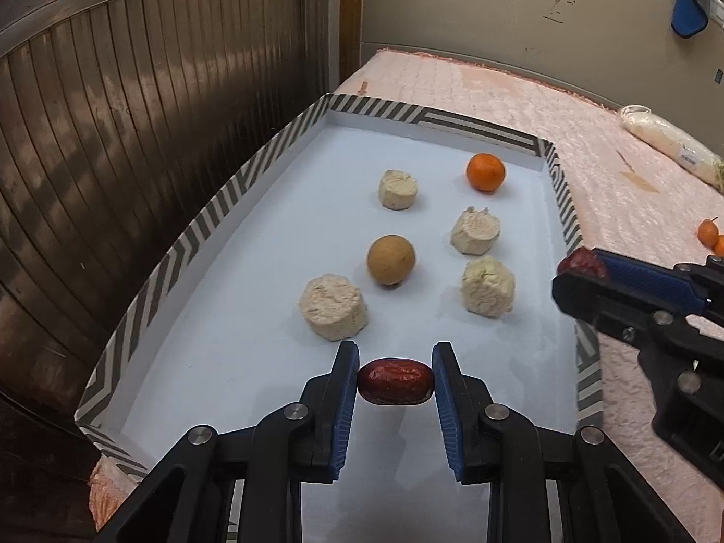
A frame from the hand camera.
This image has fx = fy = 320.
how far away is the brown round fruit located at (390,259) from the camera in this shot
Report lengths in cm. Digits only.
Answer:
16.7
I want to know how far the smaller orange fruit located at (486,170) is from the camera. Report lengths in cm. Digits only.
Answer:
23.0
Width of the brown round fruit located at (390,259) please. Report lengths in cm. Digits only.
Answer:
2.7
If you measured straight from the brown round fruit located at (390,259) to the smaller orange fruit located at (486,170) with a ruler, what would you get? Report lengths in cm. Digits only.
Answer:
12.1
